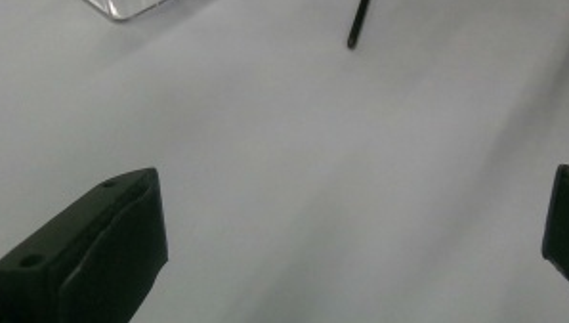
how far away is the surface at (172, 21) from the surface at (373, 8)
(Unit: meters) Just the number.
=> 0.130
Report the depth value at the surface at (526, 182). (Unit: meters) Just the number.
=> 0.200
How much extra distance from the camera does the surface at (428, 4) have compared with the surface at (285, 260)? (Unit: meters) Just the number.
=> 0.108
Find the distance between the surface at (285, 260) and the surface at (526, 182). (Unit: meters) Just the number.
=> 0.127
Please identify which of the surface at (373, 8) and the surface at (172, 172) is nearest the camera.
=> surface at (172, 172)
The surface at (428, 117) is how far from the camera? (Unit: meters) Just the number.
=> 0.222
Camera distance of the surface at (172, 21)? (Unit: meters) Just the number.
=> 0.256
